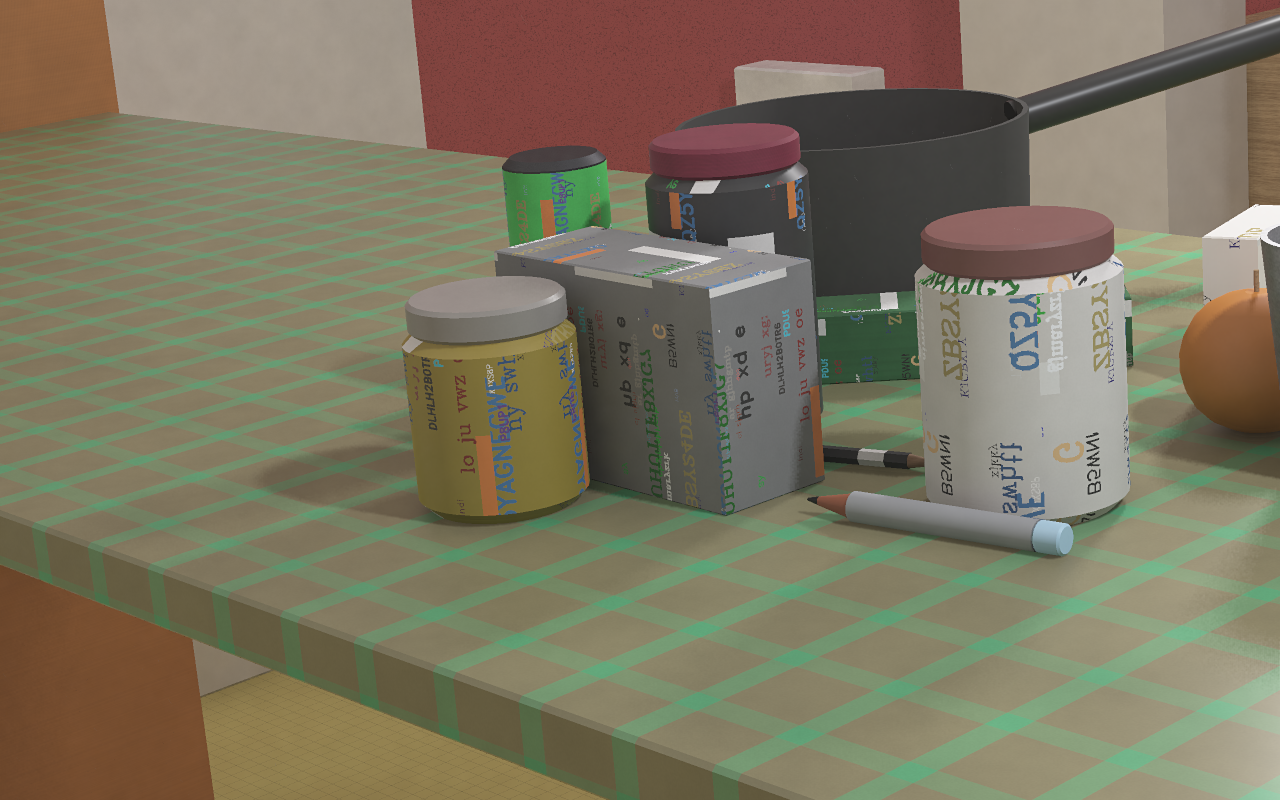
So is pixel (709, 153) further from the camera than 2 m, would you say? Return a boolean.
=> False
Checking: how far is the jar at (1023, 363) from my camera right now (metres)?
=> Roughly 1.037 m
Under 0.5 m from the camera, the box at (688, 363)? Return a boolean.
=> False
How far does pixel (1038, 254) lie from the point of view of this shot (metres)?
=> Roughly 1.028 m
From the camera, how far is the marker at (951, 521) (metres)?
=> Roughly 1.052 m
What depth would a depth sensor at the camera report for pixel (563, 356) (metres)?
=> Roughly 1.123 m
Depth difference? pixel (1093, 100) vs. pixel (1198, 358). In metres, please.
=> Roughly 0.286 m
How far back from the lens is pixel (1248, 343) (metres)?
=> Roughly 1.134 m
